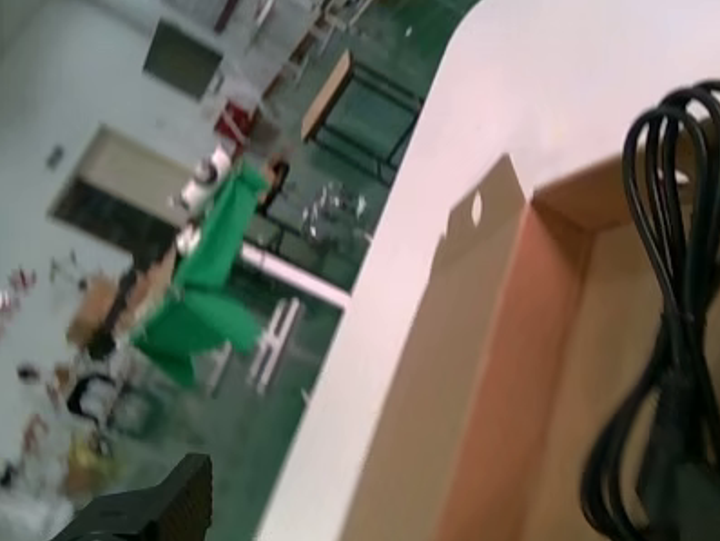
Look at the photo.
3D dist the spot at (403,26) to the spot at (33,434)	469 cm
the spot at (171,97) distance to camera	692 cm
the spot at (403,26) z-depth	498 cm
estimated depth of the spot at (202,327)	321 cm
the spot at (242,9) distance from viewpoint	633 cm
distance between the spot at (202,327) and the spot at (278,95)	376 cm
